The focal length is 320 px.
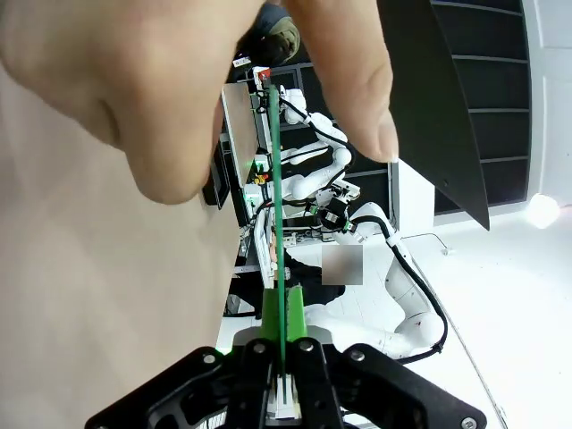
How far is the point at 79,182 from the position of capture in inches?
10.30

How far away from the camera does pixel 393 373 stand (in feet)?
0.309

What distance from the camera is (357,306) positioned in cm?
376.3

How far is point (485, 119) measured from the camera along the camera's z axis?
4279 mm

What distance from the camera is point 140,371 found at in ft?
1.019

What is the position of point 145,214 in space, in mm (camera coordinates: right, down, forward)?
(-183, -6, 396)

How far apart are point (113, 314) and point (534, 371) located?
11.453ft

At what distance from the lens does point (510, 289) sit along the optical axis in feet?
10.737

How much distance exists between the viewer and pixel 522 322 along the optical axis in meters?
2.780

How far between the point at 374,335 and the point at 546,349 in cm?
304.2

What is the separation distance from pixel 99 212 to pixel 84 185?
3.4cm

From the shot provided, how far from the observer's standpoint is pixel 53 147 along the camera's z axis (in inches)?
8.81

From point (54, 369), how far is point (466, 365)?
10.908 feet

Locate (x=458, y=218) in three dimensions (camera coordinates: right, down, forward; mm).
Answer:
(2905, -14, 4944)

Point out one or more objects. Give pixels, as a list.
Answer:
- PCB [276,206]

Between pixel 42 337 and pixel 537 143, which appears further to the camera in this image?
pixel 537 143

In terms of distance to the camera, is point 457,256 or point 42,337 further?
point 457,256

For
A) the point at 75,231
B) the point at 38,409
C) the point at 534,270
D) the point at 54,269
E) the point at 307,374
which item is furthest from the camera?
the point at 534,270
